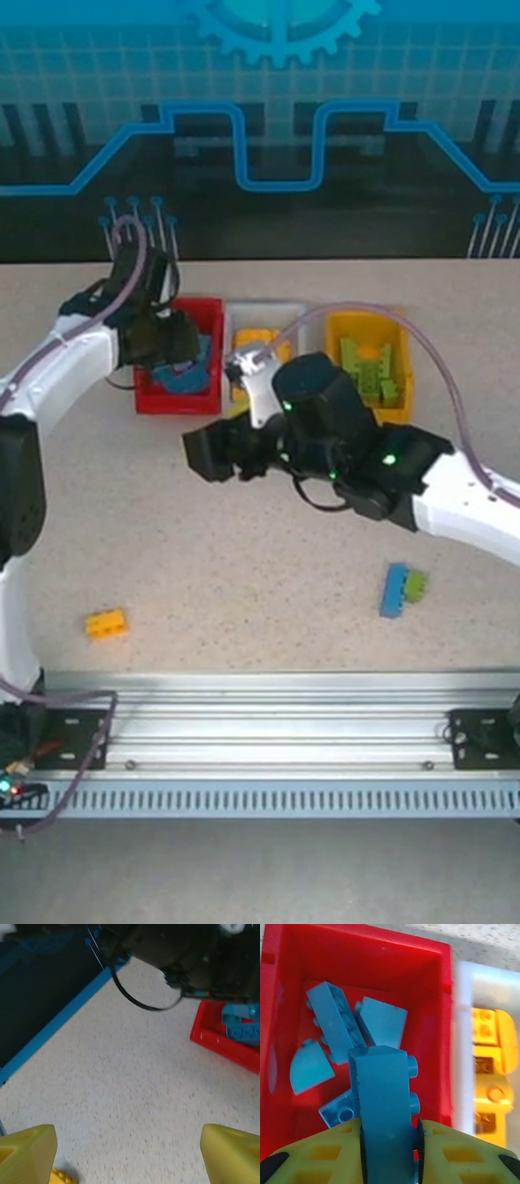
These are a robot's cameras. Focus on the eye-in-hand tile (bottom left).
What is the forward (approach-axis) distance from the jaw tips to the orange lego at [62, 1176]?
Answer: Approx. 14 centimetres
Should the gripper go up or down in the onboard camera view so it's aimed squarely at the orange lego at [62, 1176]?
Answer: Down
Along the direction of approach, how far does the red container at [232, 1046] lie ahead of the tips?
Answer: Approx. 22 centimetres
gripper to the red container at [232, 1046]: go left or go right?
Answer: Right
